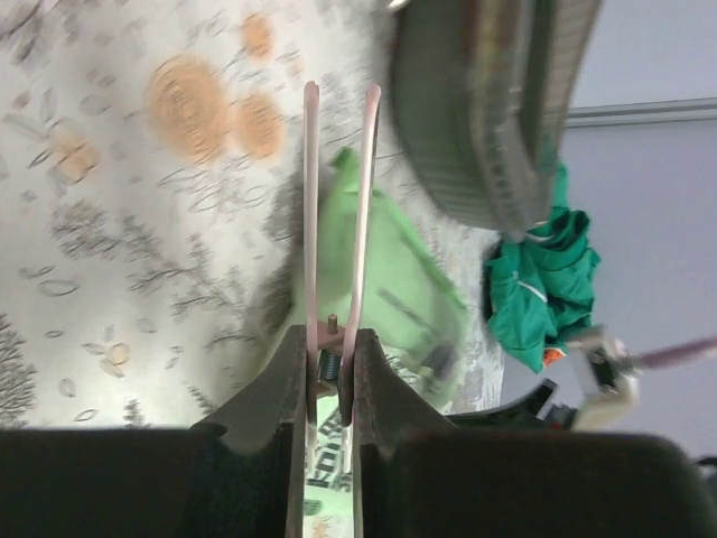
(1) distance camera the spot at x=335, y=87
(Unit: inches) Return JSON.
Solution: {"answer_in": 10.6}
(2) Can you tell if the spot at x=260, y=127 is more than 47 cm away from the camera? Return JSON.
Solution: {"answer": false}
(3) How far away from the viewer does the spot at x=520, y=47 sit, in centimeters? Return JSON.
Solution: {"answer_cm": 28.3}
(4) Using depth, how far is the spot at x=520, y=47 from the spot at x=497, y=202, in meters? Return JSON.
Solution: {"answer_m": 0.115}
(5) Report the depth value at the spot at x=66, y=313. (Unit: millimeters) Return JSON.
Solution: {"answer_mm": 142}
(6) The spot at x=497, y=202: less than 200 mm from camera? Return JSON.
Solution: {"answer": false}
